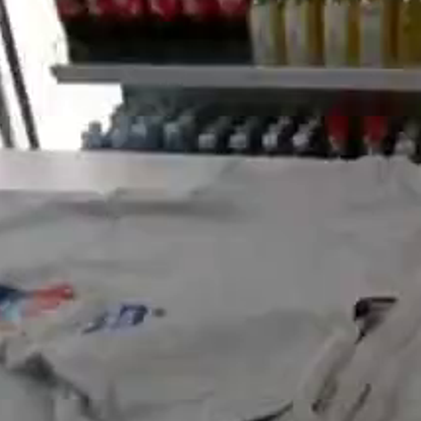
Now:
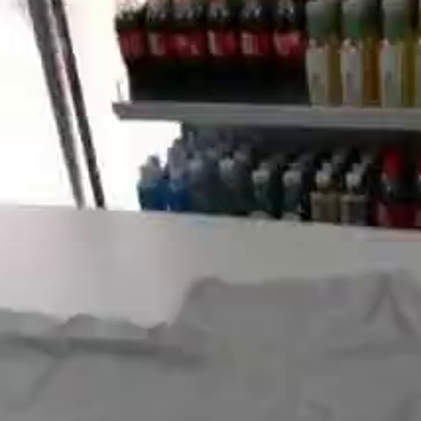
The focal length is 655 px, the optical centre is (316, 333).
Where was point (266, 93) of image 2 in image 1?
[209, 53]
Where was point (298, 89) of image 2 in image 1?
[241, 49]
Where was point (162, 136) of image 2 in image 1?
[102, 103]
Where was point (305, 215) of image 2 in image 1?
hidden
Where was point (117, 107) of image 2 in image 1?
[54, 69]
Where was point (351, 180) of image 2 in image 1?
[298, 141]
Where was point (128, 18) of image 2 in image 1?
out of view
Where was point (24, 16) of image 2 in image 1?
out of view
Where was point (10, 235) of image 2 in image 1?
out of view
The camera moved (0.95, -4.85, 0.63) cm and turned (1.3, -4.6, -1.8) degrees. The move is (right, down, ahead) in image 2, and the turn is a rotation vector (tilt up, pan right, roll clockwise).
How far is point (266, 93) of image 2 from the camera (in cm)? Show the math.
In image 1: (209, 53)
Lens distortion: small
With the camera's turn undone = (209, 53) rotated by (-1.3, 4.6, 1.8) degrees = (272, 71)
Parallax in y = 71 - 93 = -22 px
Pixels from centre = 71 - 333 = -262 px
Depth = (focal length · move down - pixels from centre · move ahead) / parallax = (655 · (-4.85) - (-262) · 0.63) / (-22) = (-3176.75 - (-165.06)) / (-22) = -3011.69 / (-22) = 136.9 cm
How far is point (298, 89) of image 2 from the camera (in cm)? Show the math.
In image 1: (241, 49)
Lens distortion: small
With the camera's turn undone = (241, 49) rotated by (-1.3, 4.6, 1.8) degrees = (303, 67)
Parallax in y = 67 - 89 = -22 px
Pixels from centre = 67 - 333 = -266 px
Depth = (focal length · move down - pixels from centre · move ahead) / parallax = (655 · (-4.85) - (-266) · 0.63) / (-22) = (-3176.75 - (-167.58)) / (-22) = -3009.17 / (-22) = 136.8 cm
